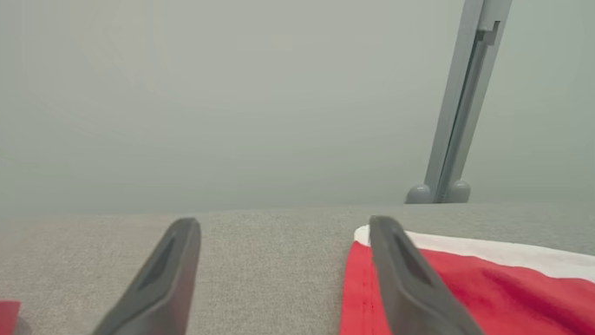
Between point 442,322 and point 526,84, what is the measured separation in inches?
27.95

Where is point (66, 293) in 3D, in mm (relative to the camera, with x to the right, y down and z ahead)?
(-153, 84, 272)

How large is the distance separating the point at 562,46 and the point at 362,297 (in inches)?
23.50

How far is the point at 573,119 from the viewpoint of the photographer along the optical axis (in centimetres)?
71.3

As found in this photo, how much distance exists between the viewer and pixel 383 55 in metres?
0.62

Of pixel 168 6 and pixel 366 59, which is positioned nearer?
pixel 168 6

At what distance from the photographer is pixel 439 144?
70.2 centimetres

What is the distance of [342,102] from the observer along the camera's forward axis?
2.097 feet

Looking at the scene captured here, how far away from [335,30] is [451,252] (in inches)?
15.47

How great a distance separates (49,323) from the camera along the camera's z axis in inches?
9.74

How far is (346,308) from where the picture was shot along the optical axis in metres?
0.26

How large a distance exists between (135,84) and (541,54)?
59.9 cm

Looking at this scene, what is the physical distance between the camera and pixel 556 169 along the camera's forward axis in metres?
0.75

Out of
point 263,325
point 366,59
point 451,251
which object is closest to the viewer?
point 263,325

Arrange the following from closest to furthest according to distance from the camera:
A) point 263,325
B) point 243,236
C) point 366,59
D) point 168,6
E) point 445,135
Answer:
point 263,325, point 243,236, point 168,6, point 366,59, point 445,135

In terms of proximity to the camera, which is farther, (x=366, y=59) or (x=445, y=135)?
(x=445, y=135)

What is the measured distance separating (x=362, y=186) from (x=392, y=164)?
0.194 ft

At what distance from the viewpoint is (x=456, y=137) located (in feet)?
2.33

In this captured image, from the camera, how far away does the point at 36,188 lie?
610 mm

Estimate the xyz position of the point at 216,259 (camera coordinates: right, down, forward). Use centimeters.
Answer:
(-6.0, 6.9, 31.2)

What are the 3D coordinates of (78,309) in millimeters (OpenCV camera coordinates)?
(-138, 90, 259)

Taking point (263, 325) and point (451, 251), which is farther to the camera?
point (451, 251)

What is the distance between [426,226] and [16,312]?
31.0 centimetres
